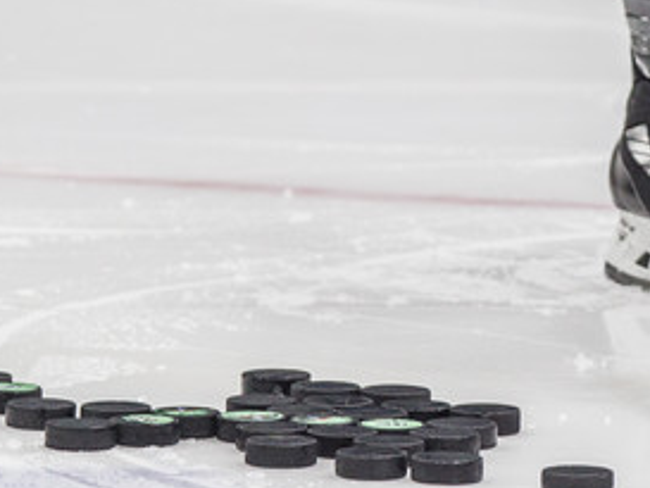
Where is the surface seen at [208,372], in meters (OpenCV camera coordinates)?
(-0.10, 0.11, 5.27)

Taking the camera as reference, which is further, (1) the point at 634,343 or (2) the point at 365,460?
(1) the point at 634,343

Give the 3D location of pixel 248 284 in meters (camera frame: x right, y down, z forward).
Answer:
(-0.08, 0.04, 6.15)

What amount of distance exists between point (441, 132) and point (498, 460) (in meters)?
3.46

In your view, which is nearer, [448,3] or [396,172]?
[396,172]

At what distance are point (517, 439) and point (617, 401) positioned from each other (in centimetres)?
34

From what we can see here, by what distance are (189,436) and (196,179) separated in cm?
274

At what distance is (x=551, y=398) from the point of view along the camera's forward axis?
5.09 metres

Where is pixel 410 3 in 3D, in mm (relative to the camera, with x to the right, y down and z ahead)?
(141, -395, 9936)

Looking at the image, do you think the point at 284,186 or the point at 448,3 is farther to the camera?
the point at 448,3

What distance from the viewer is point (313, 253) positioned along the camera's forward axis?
6518mm

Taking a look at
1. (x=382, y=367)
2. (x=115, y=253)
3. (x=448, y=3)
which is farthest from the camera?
(x=448, y=3)

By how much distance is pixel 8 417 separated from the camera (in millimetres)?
4747

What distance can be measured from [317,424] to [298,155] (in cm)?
316

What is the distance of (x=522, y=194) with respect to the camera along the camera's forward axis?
24.0 feet

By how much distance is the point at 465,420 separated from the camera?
15.5 ft

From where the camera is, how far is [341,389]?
490 cm

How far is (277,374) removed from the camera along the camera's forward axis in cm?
503

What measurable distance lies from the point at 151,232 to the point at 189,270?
1.42 feet

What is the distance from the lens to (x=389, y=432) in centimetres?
459

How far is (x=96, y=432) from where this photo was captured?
15.0ft

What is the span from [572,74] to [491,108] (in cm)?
55

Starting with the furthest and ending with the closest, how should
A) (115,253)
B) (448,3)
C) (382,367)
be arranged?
1. (448,3)
2. (115,253)
3. (382,367)
